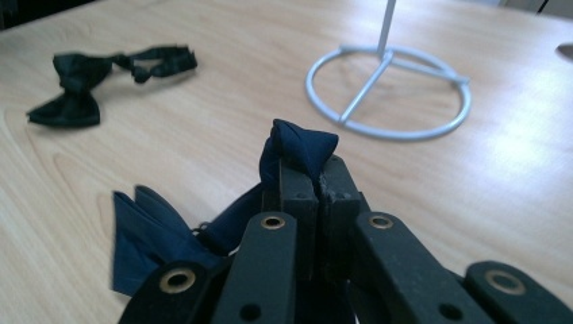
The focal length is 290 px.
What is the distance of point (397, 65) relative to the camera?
0.278m

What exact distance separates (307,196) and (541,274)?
146mm

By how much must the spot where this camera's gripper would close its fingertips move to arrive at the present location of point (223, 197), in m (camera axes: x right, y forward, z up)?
(-0.047, 0.069, -0.016)

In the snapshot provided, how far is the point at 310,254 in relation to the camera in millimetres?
82

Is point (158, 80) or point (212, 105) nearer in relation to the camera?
point (212, 105)

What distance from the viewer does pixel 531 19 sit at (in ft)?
1.137

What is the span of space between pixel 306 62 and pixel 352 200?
23.5 cm

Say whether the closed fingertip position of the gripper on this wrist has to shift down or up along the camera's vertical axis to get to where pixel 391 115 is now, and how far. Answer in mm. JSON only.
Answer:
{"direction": "up", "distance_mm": 43}

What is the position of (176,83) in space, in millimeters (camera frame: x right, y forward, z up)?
(-100, 268, 72)

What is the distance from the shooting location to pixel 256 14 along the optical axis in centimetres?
37.1

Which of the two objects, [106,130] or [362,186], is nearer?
[362,186]

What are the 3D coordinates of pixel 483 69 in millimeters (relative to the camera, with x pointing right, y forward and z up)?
(186, 274, 87)

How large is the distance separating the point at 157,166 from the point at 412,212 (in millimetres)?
167

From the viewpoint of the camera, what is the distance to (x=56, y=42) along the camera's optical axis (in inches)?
13.02

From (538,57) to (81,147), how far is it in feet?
1.366

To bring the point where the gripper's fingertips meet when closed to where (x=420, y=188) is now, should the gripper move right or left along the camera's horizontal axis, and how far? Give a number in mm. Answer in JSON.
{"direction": "right", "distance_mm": 76}

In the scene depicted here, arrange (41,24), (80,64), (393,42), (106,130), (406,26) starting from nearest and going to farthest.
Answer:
1. (106,130)
2. (80,64)
3. (393,42)
4. (406,26)
5. (41,24)

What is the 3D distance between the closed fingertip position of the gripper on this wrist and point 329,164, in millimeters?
14

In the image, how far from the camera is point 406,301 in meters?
0.049

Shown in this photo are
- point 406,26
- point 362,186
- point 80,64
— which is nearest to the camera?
point 362,186

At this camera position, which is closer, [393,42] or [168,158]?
[168,158]

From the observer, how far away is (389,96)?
0.814 ft

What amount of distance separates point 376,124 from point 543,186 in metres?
0.110

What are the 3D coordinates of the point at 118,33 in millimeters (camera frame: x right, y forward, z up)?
(-197, 343, 152)

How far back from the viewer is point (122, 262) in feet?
0.479

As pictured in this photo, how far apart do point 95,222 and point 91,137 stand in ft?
0.270

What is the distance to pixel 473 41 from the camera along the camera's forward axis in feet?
1.025
